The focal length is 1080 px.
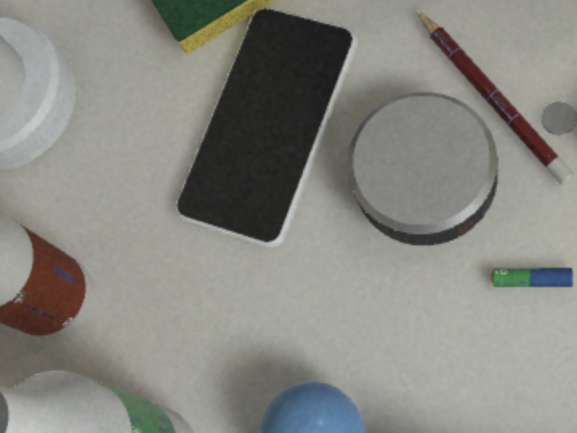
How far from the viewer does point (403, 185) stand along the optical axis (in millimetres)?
602

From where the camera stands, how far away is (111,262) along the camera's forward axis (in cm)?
66.1

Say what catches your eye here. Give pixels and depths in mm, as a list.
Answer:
- battery (532, 278): 598 mm
- phone (266, 127): 657 mm
- pencil (497, 101): 632 mm
- coin (558, 117): 630 mm

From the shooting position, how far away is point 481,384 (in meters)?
0.598

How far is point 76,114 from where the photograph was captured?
69.5cm

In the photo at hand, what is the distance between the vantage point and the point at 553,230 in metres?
0.614

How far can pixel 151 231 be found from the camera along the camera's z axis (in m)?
0.662

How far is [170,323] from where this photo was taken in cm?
64.3

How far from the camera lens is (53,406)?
1.512 feet
